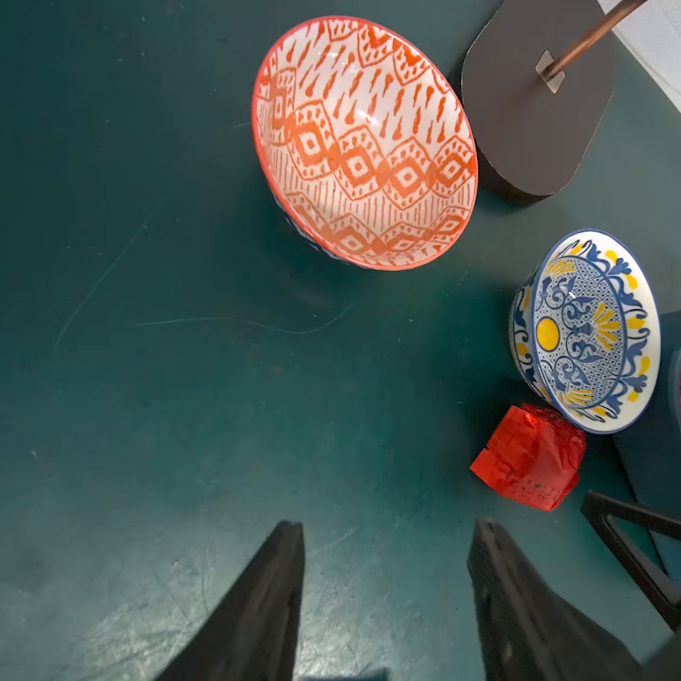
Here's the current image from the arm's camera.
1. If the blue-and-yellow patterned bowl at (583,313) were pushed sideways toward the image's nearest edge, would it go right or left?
right
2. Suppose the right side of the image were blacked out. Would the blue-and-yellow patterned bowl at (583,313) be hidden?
yes
